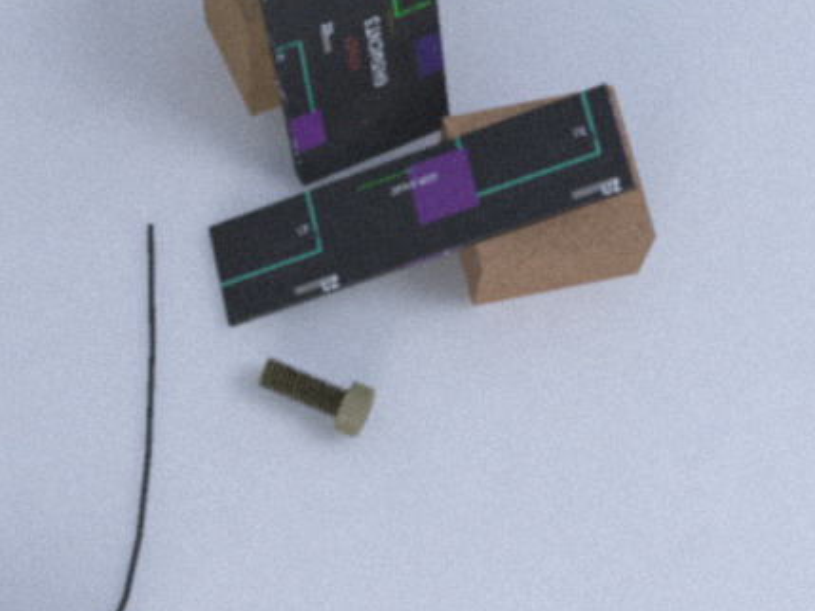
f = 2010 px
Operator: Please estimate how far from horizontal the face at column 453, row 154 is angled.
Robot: 24 deg
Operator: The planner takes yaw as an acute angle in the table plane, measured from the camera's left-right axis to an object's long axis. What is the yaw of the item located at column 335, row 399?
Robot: 23 deg
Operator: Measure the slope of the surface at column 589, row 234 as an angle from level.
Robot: 0 deg
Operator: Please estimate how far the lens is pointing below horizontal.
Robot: 71 deg
